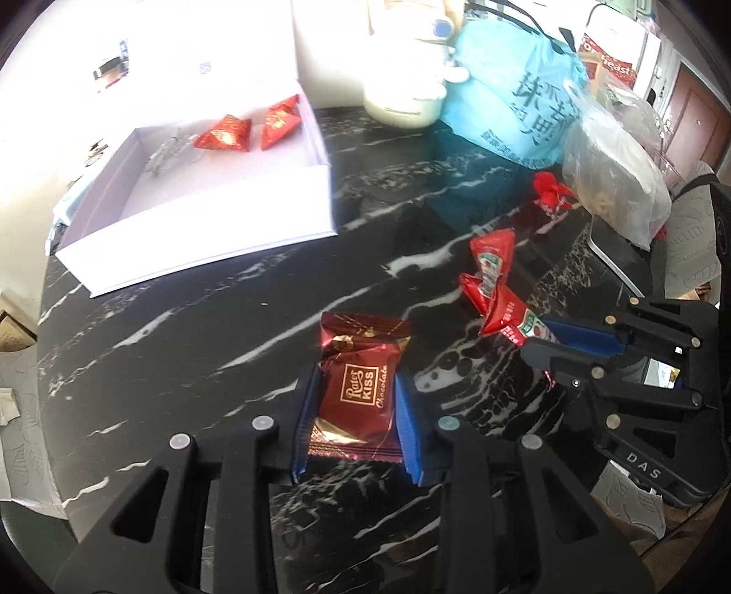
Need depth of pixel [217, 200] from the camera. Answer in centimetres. Looks like 14.5 cm.
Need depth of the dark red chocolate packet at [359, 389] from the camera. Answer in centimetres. Looks like 11.4 cm.
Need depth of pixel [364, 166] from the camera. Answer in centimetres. Looks like 24.9 cm.
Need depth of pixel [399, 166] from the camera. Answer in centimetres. Looks like 25.1 cm.
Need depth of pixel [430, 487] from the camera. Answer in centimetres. Looks like 11.6 cm.
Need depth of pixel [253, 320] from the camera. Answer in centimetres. Looks like 16.4 cm.
